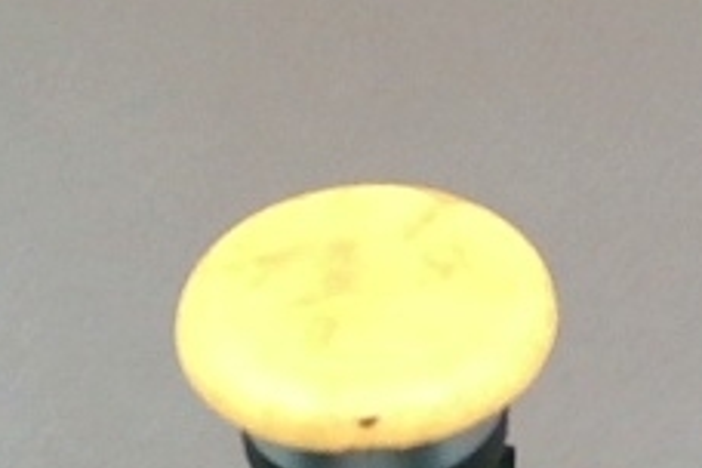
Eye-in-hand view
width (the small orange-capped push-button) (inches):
1.5
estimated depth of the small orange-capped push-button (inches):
4.6
